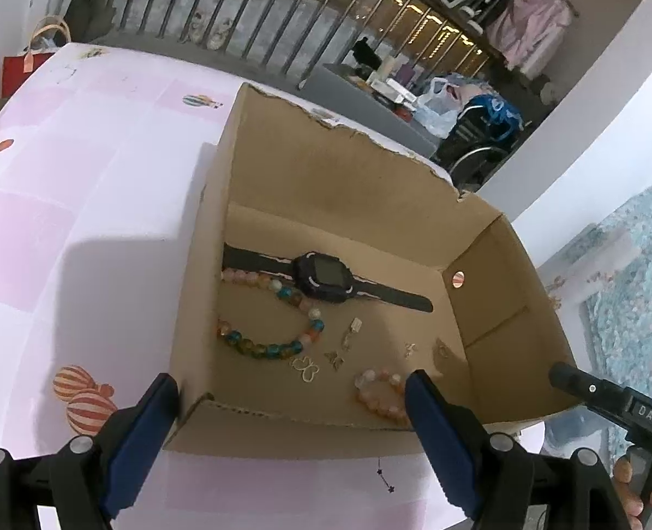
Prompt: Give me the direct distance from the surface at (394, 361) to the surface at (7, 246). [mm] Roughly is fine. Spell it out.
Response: three hundred ten millimetres

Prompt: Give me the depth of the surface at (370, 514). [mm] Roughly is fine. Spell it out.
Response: one hundred seventy-five millimetres

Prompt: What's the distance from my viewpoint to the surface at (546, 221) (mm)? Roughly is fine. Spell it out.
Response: one thousand two hundred eighty-five millimetres

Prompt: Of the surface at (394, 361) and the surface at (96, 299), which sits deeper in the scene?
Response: the surface at (394, 361)

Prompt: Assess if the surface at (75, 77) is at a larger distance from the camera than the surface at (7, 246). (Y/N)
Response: Y

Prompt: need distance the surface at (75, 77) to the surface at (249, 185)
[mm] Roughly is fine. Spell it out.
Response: three hundred eight millimetres

